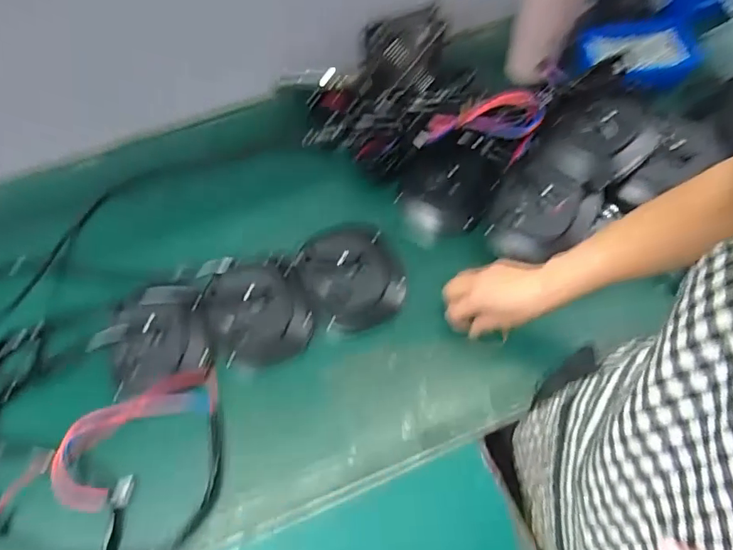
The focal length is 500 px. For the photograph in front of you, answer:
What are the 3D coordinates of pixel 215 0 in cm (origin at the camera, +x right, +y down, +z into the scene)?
(-17.4, -31.7, 57.5)

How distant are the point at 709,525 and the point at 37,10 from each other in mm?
840

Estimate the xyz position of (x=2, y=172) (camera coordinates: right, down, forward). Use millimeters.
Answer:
(-667, -188, 900)

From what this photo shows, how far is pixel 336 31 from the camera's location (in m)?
0.65

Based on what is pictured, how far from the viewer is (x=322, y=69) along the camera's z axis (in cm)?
71.1

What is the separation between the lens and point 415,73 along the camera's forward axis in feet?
2.42

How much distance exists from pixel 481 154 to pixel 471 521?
1.425 ft

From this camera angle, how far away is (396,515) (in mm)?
540

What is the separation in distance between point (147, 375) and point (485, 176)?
0.48 metres

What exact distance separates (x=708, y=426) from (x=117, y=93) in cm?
83.0

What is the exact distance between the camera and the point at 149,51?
679mm

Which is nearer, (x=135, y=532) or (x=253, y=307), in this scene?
(x=135, y=532)

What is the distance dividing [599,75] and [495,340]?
0.35m

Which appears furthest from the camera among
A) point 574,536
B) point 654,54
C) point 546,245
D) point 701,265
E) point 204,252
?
point 654,54

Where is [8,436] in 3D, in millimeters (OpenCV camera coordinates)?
(-394, 177, 540)

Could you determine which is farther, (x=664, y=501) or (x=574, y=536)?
(x=574, y=536)

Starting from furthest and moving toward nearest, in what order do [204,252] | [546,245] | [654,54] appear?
1. [654,54]
2. [204,252]
3. [546,245]

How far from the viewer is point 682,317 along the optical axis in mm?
283

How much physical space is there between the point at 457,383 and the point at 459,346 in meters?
0.04

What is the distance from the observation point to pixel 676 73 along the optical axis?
2.399 ft

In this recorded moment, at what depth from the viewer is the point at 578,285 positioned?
498mm

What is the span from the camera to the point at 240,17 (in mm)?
605

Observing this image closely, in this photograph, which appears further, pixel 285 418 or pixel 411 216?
pixel 411 216
